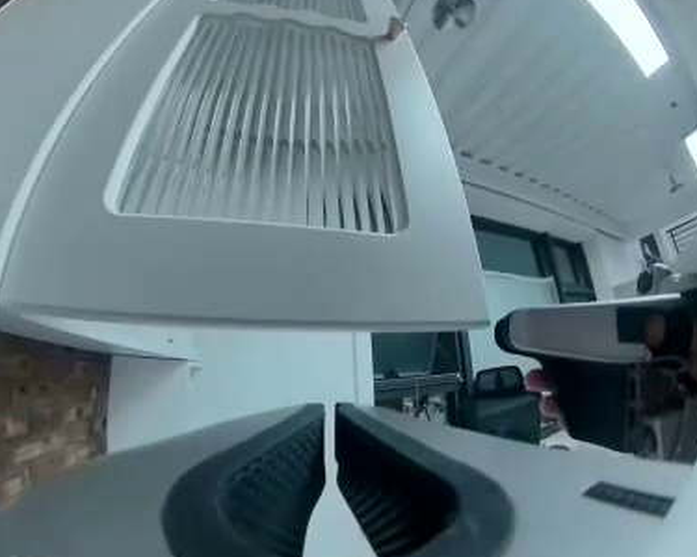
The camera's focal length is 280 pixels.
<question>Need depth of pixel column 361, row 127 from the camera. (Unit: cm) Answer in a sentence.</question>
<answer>That's 21 cm.</answer>
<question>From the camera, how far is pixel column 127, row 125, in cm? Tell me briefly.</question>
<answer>Looks like 14 cm.</answer>
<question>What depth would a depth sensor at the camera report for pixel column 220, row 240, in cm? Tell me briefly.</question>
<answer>Close to 14 cm.</answer>
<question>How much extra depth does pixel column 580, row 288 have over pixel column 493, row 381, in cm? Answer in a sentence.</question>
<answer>It's 135 cm farther away.</answer>
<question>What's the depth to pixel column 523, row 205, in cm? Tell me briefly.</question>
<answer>About 251 cm from the camera.</answer>
